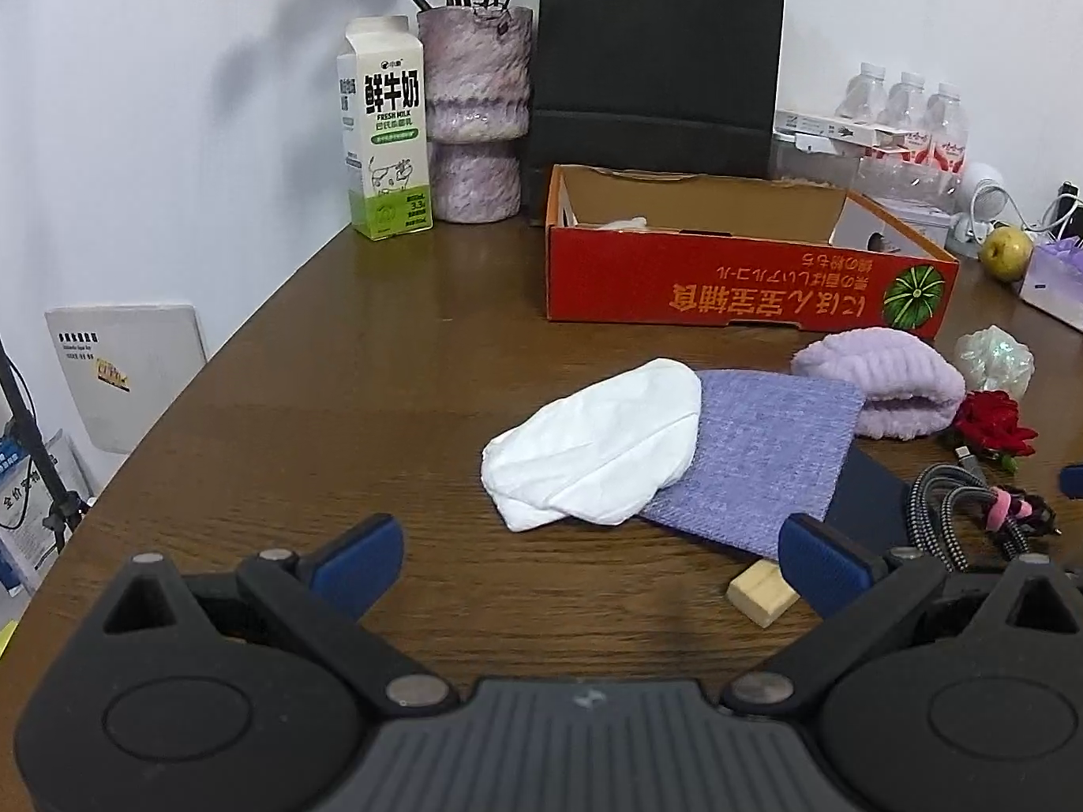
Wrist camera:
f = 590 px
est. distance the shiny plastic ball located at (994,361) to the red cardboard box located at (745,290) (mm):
186
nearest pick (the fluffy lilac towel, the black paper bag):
fluffy lilac towel
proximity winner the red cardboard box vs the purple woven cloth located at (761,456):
purple woven cloth
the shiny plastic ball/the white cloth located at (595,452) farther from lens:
shiny plastic ball
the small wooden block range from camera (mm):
209
